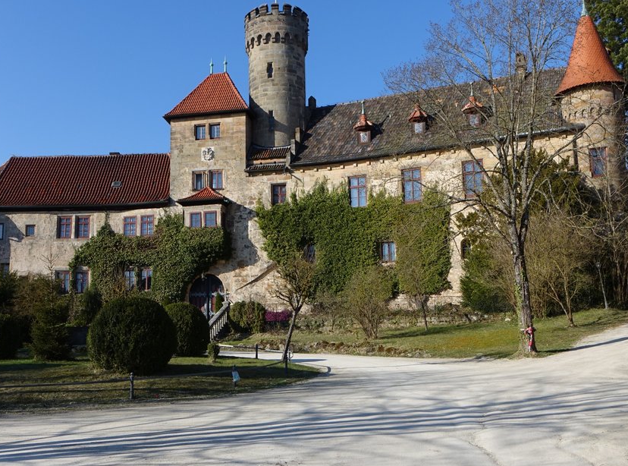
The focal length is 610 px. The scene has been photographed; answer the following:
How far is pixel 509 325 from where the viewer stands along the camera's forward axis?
27044mm

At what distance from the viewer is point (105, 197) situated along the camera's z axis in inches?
1530

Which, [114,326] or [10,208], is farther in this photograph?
[10,208]

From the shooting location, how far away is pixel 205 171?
37582 millimetres

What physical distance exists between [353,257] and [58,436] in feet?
86.2

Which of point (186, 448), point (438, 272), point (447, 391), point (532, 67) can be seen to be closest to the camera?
point (186, 448)

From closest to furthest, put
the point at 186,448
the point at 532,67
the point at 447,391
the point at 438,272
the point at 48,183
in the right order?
the point at 186,448
the point at 447,391
the point at 532,67
the point at 438,272
the point at 48,183

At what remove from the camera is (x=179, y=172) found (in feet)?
124

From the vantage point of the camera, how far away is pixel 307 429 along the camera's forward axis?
929 cm

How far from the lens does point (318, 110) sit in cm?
4013

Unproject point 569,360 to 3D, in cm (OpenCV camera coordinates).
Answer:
(711, 357, 1740)

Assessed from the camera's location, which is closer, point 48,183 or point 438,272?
point 438,272

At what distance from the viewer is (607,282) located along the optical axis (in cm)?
2800

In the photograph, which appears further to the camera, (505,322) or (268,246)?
(268,246)

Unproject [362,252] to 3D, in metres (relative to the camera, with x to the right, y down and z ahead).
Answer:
(2.71, 1.09, 34.52)

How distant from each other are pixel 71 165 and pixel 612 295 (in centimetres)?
3373

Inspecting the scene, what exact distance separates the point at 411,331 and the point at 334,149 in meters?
12.7

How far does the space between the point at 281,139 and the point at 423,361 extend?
20611 mm

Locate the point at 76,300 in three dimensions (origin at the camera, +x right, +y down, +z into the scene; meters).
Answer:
(-12.86, 3.67, 32.56)

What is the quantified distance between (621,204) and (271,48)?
21.9 m

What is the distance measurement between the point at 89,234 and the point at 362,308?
64.7 feet

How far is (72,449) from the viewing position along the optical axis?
26.8ft

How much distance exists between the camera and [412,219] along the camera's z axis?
1298 inches
